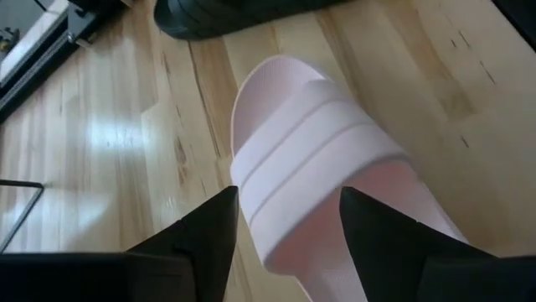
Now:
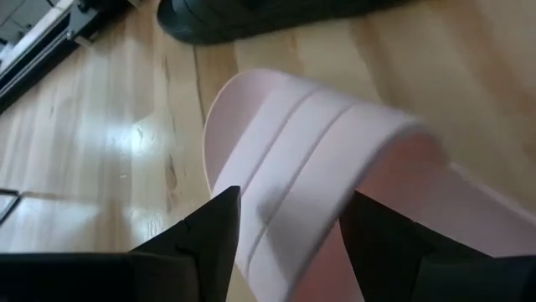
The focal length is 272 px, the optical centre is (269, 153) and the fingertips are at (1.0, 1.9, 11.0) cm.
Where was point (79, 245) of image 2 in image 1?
[106, 228]
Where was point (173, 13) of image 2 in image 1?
[170, 14]
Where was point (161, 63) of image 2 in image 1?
[160, 58]
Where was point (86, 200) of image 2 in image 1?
[106, 188]
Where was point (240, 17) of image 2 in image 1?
[228, 14]
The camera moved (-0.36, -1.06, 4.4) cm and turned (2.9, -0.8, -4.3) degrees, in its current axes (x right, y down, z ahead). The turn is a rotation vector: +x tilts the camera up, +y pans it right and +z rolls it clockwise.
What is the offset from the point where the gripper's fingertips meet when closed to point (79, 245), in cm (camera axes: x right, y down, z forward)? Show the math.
In image 1: (106, 228)
Lens distortion: small
With the camera's turn undone = (106, 228) rotated by (-2.9, 0.8, 4.3) degrees = (103, 230)
Parallax in x = 103 - 79 = 24 px
Pixels from centre = 103 - 269 = -166 px
Depth = (focal length × move right - pixels from centre × move ahead) / parallax = (272 × (-0.36) - (-166) × 4.4) / 24 = (-97.92 - (-730.4)) / 24 = 632.48 / 24 = 26.4 cm
Right of the camera ≈ -18.7 cm
Down from the camera ≈ 9.0 cm
Offset = (right, down, depth) - fingertips = (-18.7, 9.0, 26.4) - (1.0, 1.9, 11.0) = (-19.7, 7.1, 15.4) cm
Would the fingertips close on that exact spot? no
